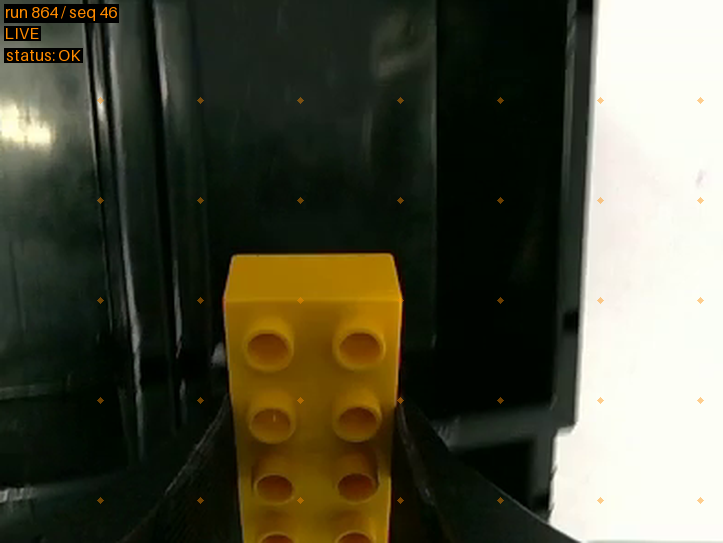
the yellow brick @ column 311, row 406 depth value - 13.2 centimeters
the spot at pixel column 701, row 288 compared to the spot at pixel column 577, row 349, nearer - the spot at pixel column 577, row 349
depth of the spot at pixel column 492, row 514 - 8.6 centimeters
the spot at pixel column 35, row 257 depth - 23.0 centimeters
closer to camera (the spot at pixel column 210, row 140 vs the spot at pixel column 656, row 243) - the spot at pixel column 210, row 140
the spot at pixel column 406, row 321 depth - 27.0 centimeters
